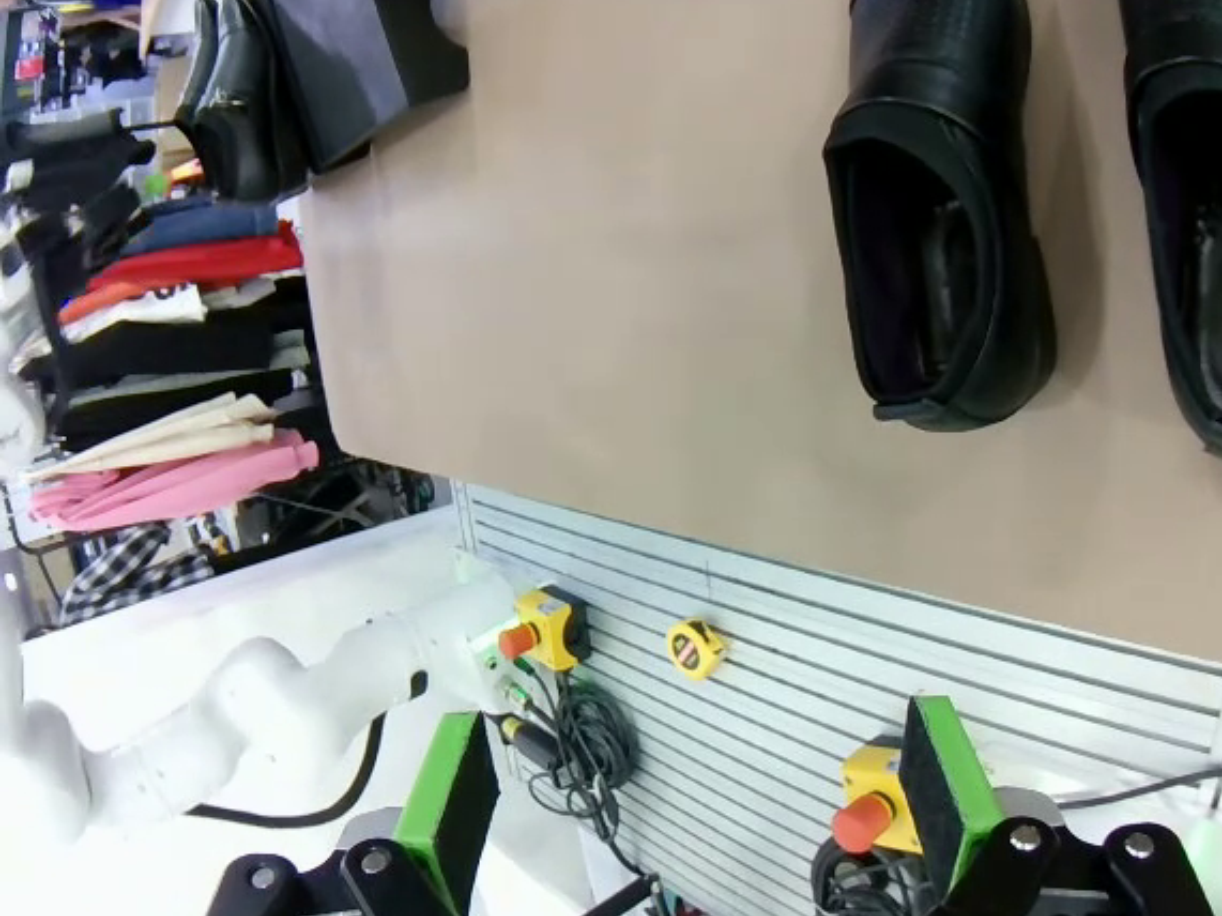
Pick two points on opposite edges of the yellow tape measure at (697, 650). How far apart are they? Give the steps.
Real size: about 6.1 cm
Endpoints: (674, 627), (716, 669)
Apparent size = sqrt((716 - 674)^2 + (669 - 627)^2) = 59 px
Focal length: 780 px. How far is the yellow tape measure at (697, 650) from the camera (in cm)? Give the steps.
Distance from the camera = focal length * real size / apparent size = 780 * 6.1 / 59 = 80.6 cm
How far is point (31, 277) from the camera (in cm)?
50.3
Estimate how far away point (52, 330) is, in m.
0.54
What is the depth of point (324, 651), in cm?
191.7
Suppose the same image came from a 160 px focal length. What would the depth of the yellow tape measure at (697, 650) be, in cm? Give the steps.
Distance from the camera = focal length * real size / apparent size = 160 * 6.1 / 59 = 16.5 cm
